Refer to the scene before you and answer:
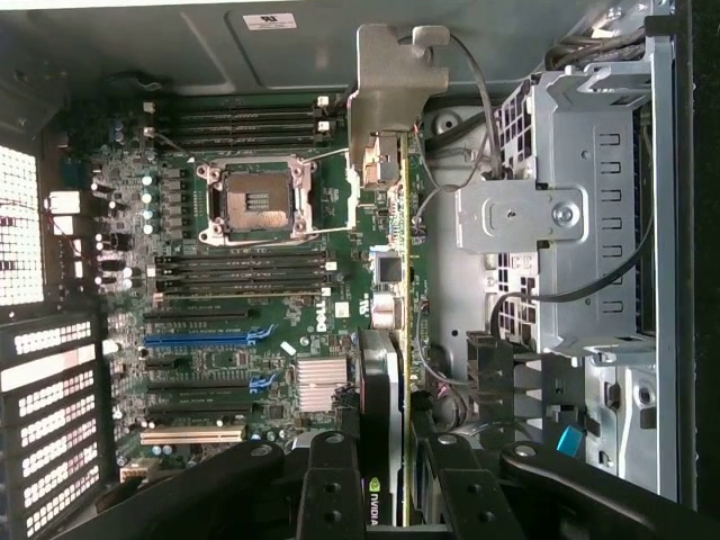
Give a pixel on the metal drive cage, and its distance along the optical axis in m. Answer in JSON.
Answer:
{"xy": [584, 224], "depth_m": 0.301}

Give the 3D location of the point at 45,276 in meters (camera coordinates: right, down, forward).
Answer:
(-0.247, 0.001, 0.345)

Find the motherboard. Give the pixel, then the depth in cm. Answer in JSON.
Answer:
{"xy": [246, 281], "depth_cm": 37.8}

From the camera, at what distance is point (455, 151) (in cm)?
39.5

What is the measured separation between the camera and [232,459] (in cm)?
9.5

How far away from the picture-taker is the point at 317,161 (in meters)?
0.377

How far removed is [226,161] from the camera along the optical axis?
37.7 centimetres

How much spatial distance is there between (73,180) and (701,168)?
0.446 m

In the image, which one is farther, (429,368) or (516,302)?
(429,368)

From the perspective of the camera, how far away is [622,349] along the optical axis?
25.9cm

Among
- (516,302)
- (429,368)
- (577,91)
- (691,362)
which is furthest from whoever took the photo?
(429,368)

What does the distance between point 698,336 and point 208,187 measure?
13.98 inches

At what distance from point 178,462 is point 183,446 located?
0.72 inches

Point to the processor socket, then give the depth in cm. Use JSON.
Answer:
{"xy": [254, 199], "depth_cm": 37.6}

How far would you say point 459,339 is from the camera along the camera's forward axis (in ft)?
1.302

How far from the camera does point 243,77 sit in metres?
0.348

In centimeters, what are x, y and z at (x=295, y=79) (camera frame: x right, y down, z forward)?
(-5.1, -15.8, 35.5)

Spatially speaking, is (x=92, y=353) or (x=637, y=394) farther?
(x=92, y=353)

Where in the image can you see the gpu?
(387, 338)

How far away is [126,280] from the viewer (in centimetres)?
37.4

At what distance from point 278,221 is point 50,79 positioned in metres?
0.191
